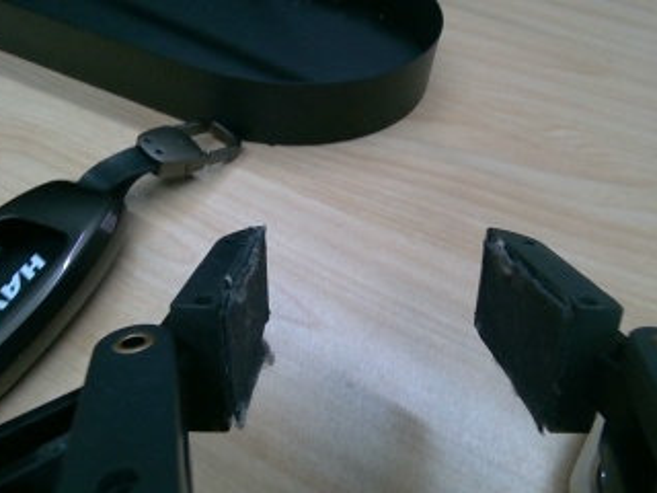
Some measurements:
Could you tell me how far apart point [649, 257] and the black Haval car key fob seen at [1, 282] really are? In millimetres, please. Number only. -> 219
How much distance lies between point [200, 300] and point [368, 280], point to point? In millimetres, please. Number only. -> 88
Less than 470 mm from the camera: is that where point [306, 38] is? -> Yes.
How far is point [306, 38] located from point [304, 245]? In millimetres, please. Number only. -> 153
Please report the distance between the lens and point [649, 257]. In millimetres, please. Number only. -> 168
Report the point-to-point distance between point [11, 206] and point [274, 111]. In millimetres, please. Number only. -> 97
